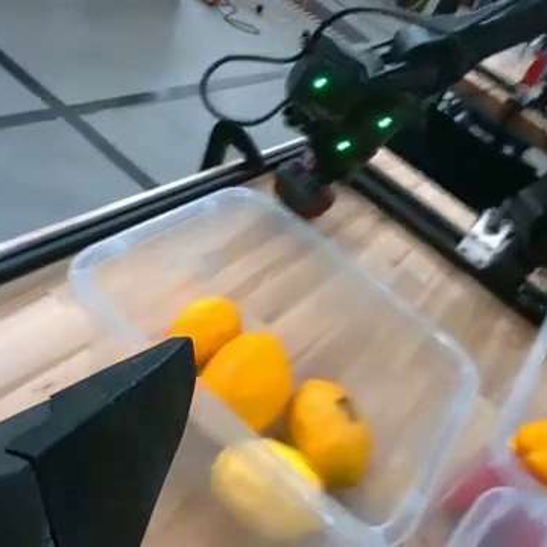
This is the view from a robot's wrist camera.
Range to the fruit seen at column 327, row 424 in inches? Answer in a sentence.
The image puts the fruit seen at column 327, row 424 at a depth of 15.4 inches.
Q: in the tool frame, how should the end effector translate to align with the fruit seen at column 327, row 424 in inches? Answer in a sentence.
For a straight-on approach to the fruit seen at column 327, row 424, shift the end effector 0.7 inches left and 7.4 inches down.
